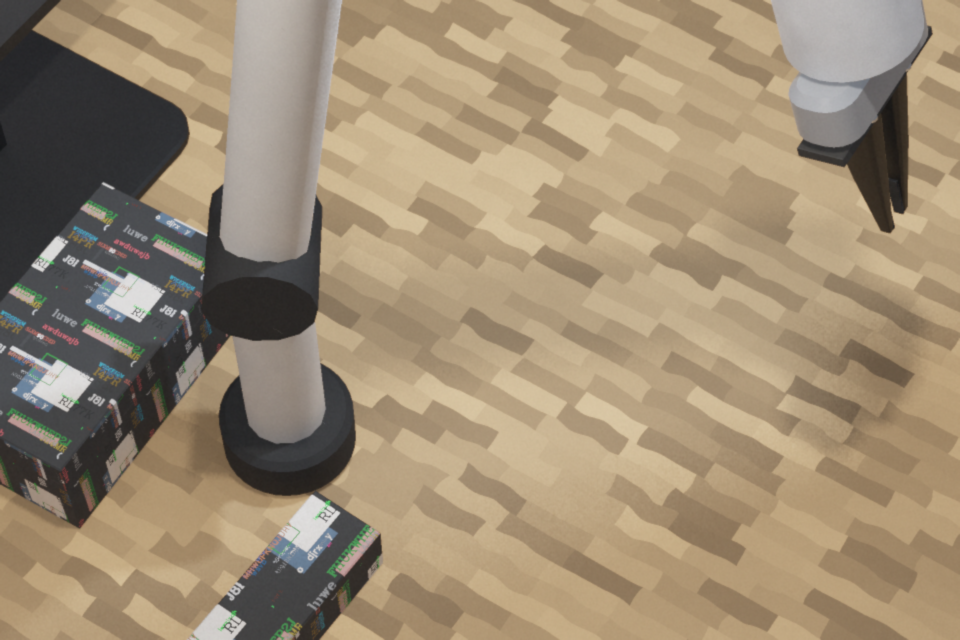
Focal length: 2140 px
The camera is separated from the box seen at x=99, y=350 by 117 cm.
From the viewpoint of this photo, point x=88, y=361 is 117 cm away.
The camera is separated from point x=149, y=131 by 133 cm.
Comparing how far point x=888, y=77 and point x=328, y=158 are from the camera, the farther is point x=328, y=158.
Measured in 3D, the distance from point x=814, y=333 to point x=149, y=131 is 43 cm.
